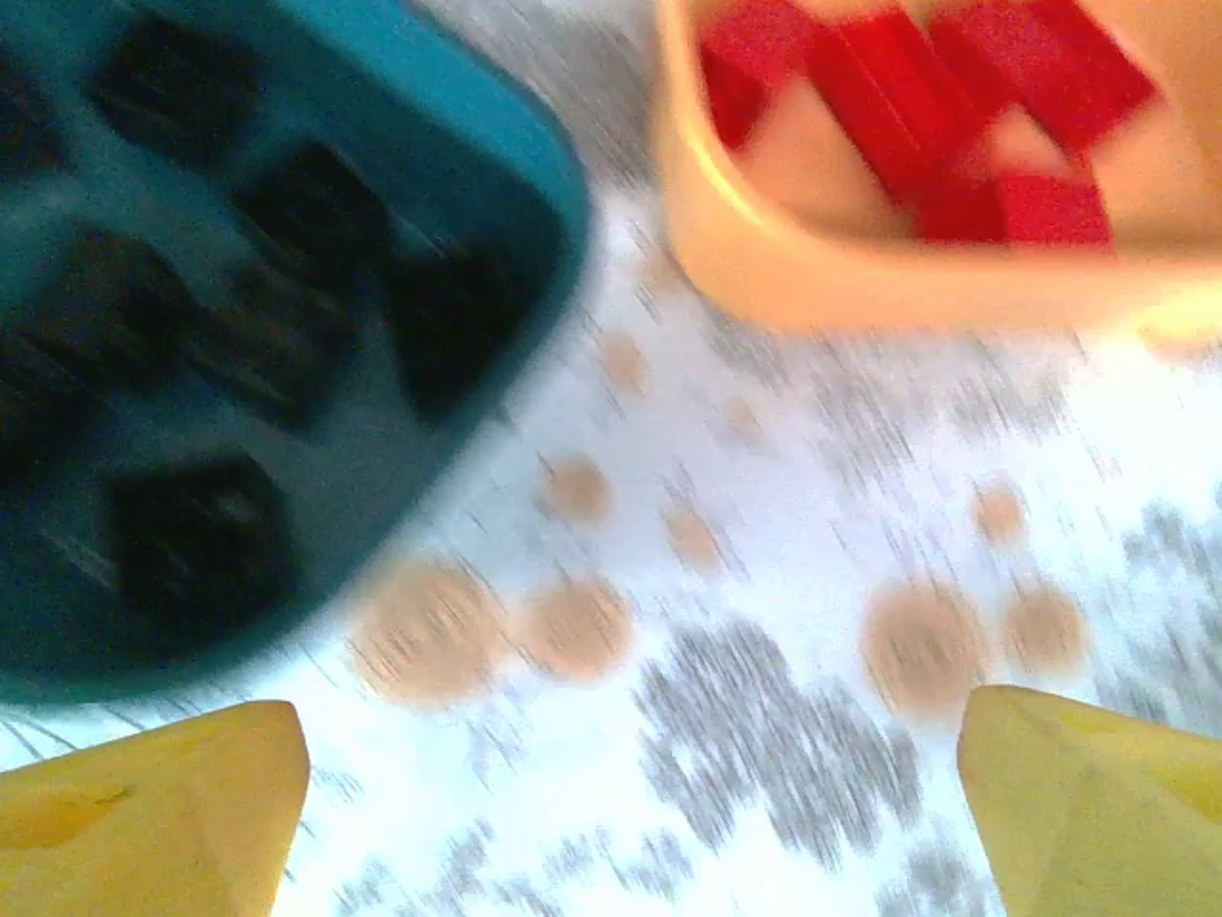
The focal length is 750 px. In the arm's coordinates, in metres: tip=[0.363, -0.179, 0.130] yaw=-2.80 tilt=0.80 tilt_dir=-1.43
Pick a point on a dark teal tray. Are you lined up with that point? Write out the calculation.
Dark teal tray: pixel (411, 134)
Where the gripper would land, going straight down: (543, 722)
Offset right in the image ≈ -0.044 m
Offset up in the image ≈ 0.155 m
Image right, in the arm's axes = (cos(yaw), sin(yaw)) = (cos(-2.80), sin(-2.80)) = (-0.942, -0.335)
Image up, in the arm's axes = (-sin(yaw), cos(yaw)) = (0.335, -0.942)
Move = offset right × image right + offset up × image up = -0.044 × (-0.942, -0.335) + 0.155 × (0.335, -0.942) = (0.093, -0.131) m
Goal = tip + move = (0.363, -0.179) + (0.093, -0.131) = (0.456, -0.310) m
Distance to move = √(0.093² + (-0.131)²) = 0.161 m
Lined up (within 0.02 m)? 0.161 ≥ 0.02, so no
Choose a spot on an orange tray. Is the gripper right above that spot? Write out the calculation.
Orange tray: pixel (898, 287)
Where the gripper would land, going straight down: (543, 722)
Offset right in the image ≈ 0.085 m
Offset up in the image ≈ 0.108 m
Image right, in the arm's axes = (cos(yaw), sin(yaw)) = (cos(-2.80), sin(-2.80)) = (-0.942, -0.335)
Image up, in the arm's axes = (-sin(yaw), cos(yaw)) = (0.335, -0.942)
Move = offset right × image right + offset up × image up = 0.085 × (-0.942, -0.335) + 0.108 × (0.335, -0.942) = (-0.044, -0.130) m
Goal = tip + move = (0.363, -0.179) + (-0.044, -0.130) = (0.319, -0.309) m
Distance to move = √((-0.044)² + (-0.130)²) = 0.137 m
Lined up (within 0.02 m)? 0.137 ≥ 0.02, so no
